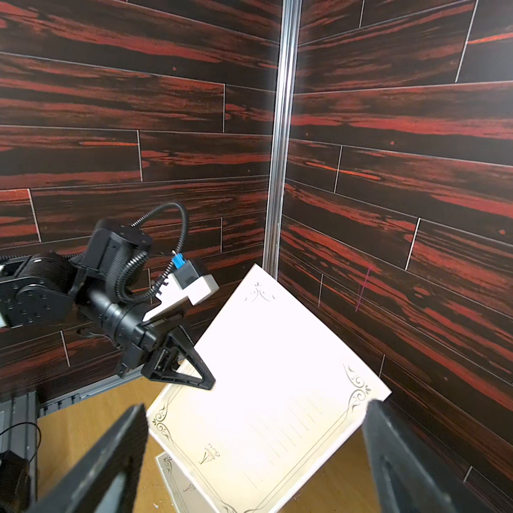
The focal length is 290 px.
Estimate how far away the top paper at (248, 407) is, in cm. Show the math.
Actual span ~ 25.1 cm
Edge pixels: (186, 474), (325, 326)
Span in pixels = sqrt((325 - 186)**2 + (474 - 326)**2) = 203 px
Depth = focal length * actual span / span in pixels = 290 * 25.1 / 203 = 35.9 cm
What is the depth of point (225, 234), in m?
0.900
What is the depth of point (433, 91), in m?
0.521
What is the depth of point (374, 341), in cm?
72.4
